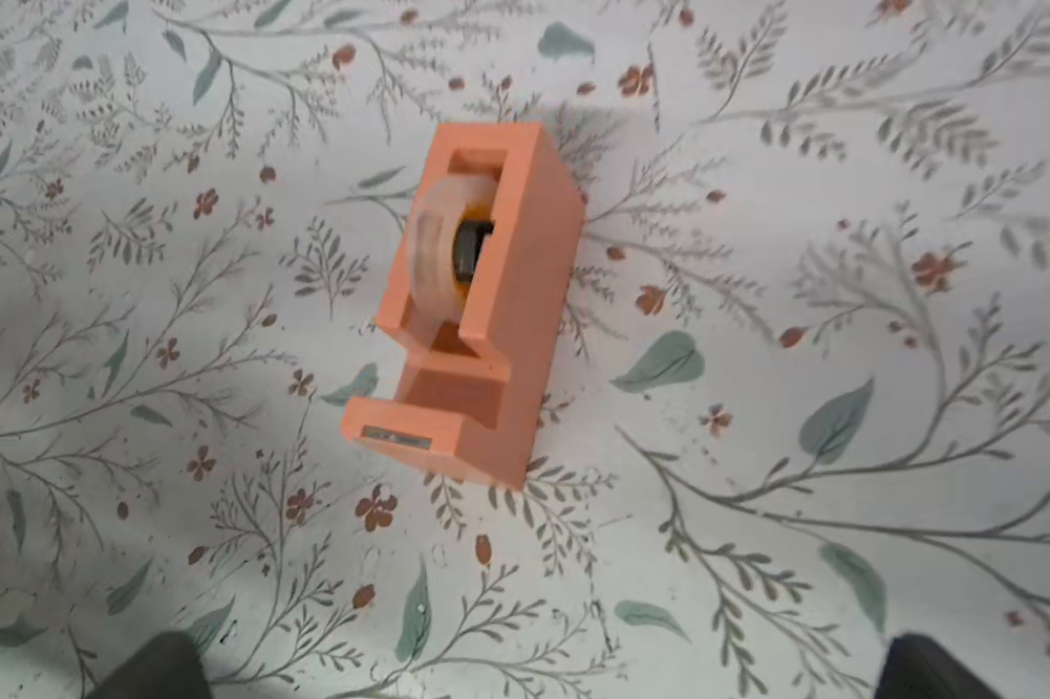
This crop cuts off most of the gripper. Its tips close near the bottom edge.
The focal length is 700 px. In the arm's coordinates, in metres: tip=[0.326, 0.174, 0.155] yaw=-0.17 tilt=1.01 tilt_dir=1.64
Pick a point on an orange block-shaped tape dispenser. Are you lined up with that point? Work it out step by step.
Orange block-shaped tape dispenser: at (459, 419)
Spot straight below the gripper: (715, 688)
Error right in the image ~ -0.060 m
Error up in the image ~ 0.066 m
Image right, in the arm's axes = (cos(yaw), sin(yaw)) = (cos(-0.17), sin(-0.17)) = (0.986, -0.169)
Image up, in the arm's axes = (-sin(yaw), cos(yaw)) = (0.169, 0.986)
Move = error right * image right + error up * image up = -0.060 * (0.986, -0.169) + 0.066 * (0.169, 0.986) = (-0.048, 0.075) m
Target = tip + move = (0.326, 0.174) + (-0.048, 0.075) = (0.278, 0.249) m
Distance to move = sqrt((-0.048)**2 + 0.075**2) = 0.089 m
Lined up (within 0.02 m)? 0.089 >= 0.02, so no
